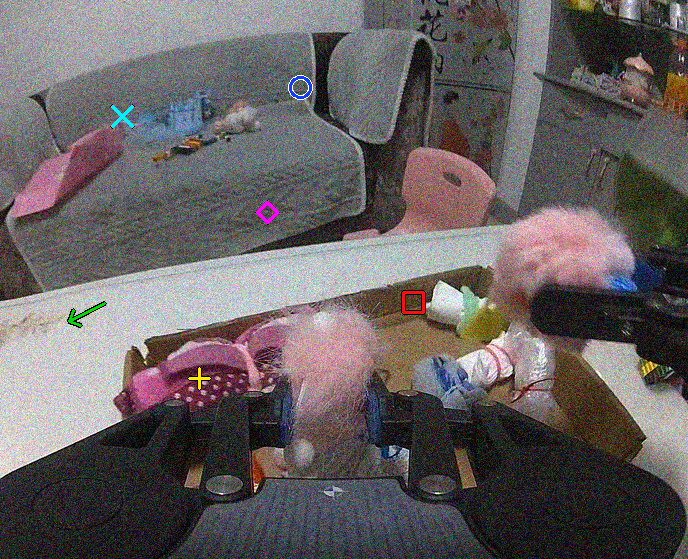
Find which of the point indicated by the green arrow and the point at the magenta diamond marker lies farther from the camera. the point at the magenta diamond marker
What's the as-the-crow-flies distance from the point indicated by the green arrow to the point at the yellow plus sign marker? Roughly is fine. about 270mm
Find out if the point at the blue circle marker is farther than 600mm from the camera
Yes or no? yes
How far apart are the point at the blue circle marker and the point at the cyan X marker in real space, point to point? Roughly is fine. about 751mm
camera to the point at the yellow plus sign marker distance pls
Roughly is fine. about 197mm
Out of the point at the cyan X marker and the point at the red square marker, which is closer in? the point at the red square marker
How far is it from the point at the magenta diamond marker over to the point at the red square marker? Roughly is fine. about 797mm
